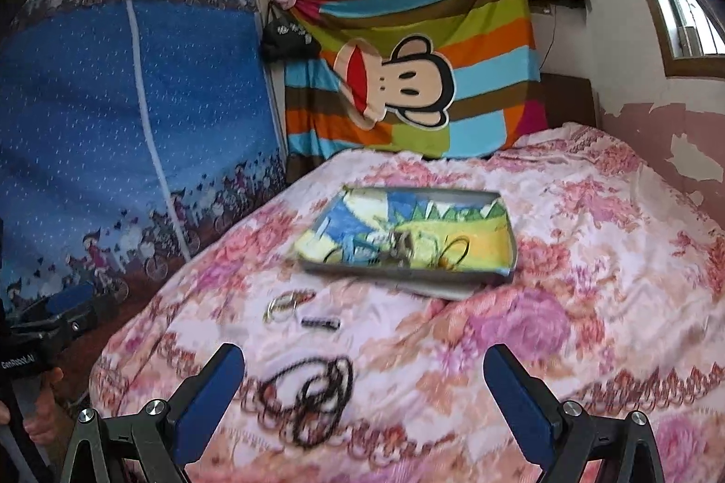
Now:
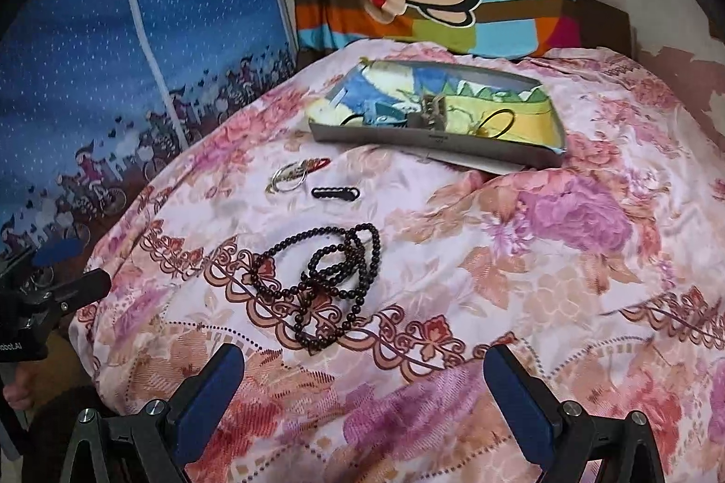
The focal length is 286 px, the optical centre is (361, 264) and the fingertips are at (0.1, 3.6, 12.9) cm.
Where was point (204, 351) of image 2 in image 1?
[228, 447]
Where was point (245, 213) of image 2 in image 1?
[248, 339]
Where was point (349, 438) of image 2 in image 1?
out of view
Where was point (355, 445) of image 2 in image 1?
out of view
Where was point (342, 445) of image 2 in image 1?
out of view
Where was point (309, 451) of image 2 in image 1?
out of view
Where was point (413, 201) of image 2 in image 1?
[383, 330]
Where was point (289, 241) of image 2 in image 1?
[285, 370]
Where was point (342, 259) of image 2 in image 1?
[326, 385]
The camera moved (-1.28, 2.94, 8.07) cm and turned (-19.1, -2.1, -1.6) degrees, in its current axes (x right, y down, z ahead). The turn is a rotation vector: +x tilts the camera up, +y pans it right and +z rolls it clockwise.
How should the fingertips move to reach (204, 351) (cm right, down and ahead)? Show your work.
In image 1: (228, 447)
Lens distortion: too large to triangulate
Estimated depth ≈ 15.0 cm
Right of the camera ≈ -9.6 cm
Down from the camera ≈ 5.3 cm
From the fingertips = (right, down, depth) − fingertips = (-9.6, 5.3, 15.0) − (0.1, 3.6, 12.9) = (-9.7, 1.7, 2.1) cm
Between the fingers? no
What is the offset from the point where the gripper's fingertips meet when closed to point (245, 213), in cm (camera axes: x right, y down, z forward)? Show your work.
In image 1: (248, 339)
Lens distortion: too large to triangulate
Estimated depth ≈ 28.5 cm
Right of the camera ≈ -12.3 cm
Down from the camera ≈ -5.5 cm
From the fingertips = (right, down, depth) − fingertips = (-12.3, -5.5, 28.5) − (0.1, 3.6, 12.9) = (-12.4, -9.1, 15.6) cm
Between the fingers? no
